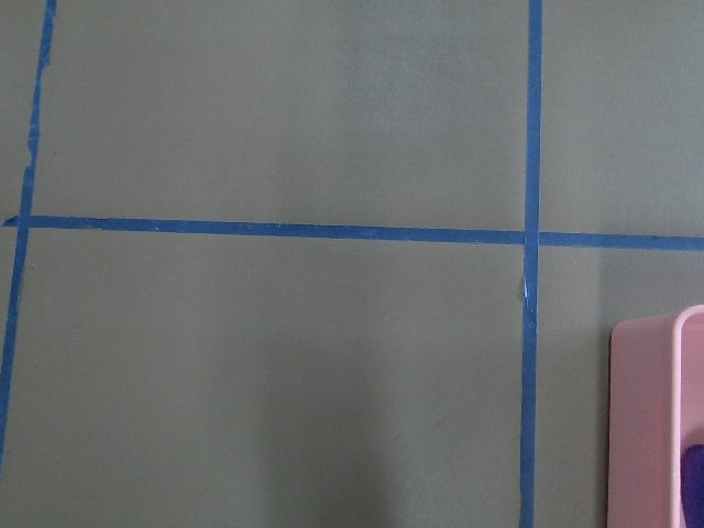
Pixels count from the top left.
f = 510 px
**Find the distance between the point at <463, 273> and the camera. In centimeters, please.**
roughly 38.1 cm

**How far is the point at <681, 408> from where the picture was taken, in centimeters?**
roughly 35.7 cm

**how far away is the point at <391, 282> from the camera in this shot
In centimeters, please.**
roughly 38.5 cm

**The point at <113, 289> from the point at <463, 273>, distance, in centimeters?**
roughly 27.3 cm

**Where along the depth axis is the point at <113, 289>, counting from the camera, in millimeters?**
roughly 402 mm

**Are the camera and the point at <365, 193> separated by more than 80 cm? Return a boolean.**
false

